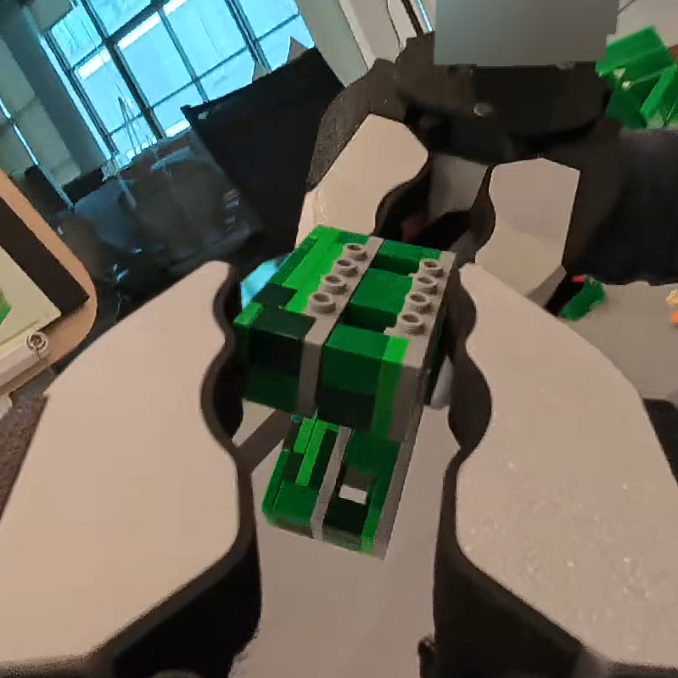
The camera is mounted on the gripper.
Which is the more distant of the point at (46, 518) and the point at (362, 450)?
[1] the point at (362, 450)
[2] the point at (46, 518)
1
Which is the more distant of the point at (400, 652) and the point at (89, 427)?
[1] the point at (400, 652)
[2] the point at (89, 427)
1
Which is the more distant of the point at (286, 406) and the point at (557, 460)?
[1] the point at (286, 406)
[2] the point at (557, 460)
1
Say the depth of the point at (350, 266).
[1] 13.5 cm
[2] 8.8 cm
1
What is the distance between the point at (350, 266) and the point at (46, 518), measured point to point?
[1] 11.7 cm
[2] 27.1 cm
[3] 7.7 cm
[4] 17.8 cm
3
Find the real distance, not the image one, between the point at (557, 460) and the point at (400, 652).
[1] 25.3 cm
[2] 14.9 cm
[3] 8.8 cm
1
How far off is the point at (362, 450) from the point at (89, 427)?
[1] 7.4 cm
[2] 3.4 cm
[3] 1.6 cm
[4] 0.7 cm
1
